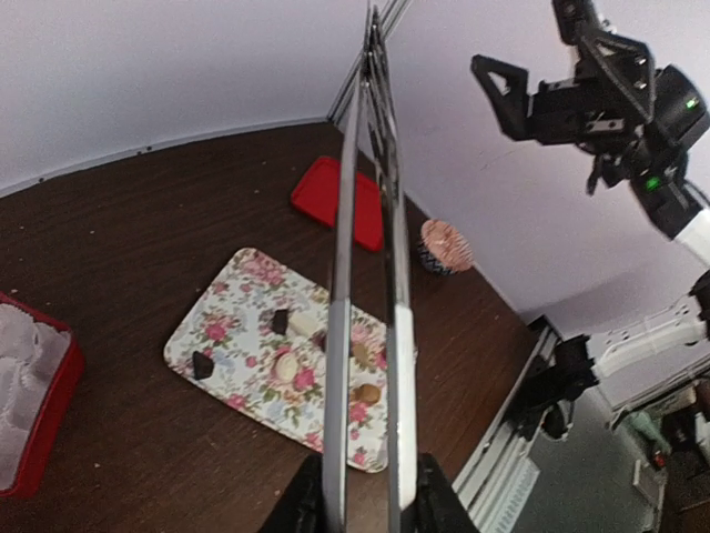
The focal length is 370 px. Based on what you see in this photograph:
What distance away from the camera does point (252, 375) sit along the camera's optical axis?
0.419 metres

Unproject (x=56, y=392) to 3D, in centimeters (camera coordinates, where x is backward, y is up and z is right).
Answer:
(-26.2, -10.9, -29.5)

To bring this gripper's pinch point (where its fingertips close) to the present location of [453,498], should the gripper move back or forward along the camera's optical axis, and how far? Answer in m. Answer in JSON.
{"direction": "back", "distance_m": 0.024}

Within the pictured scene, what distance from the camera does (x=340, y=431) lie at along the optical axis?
0.073m

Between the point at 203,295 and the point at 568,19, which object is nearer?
the point at 568,19

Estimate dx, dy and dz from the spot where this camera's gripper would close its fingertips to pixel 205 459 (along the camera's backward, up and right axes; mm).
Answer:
(-247, -138, -169)

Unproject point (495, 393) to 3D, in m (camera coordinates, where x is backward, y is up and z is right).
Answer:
(-0.583, -0.194, 0.219)

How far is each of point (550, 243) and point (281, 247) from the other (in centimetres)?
53.5

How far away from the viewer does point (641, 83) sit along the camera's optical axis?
0.189m

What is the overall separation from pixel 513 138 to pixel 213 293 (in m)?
0.389

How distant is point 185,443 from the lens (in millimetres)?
339

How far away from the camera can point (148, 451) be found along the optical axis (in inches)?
12.39

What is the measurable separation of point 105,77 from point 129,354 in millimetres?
403

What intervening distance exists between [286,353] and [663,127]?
19.14 inches

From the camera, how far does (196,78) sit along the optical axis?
21.30 inches

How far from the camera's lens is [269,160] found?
672 mm

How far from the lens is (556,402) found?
565 millimetres

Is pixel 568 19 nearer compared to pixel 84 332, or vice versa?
pixel 568 19

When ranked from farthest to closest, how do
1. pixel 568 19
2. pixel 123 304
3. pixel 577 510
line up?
pixel 577 510 → pixel 123 304 → pixel 568 19

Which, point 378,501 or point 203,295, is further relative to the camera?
point 203,295

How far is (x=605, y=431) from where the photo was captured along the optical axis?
0.656 m

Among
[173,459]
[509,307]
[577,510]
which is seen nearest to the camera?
[173,459]

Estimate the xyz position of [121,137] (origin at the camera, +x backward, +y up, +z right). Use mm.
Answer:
(-511, 238, -412)

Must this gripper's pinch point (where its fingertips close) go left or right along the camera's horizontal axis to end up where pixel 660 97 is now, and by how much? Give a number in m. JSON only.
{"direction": "right", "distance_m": 0.266}

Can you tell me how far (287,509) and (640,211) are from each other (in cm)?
75.2

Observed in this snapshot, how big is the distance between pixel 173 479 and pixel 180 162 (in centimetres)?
49.2

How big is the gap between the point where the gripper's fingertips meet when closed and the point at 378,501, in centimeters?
37.0
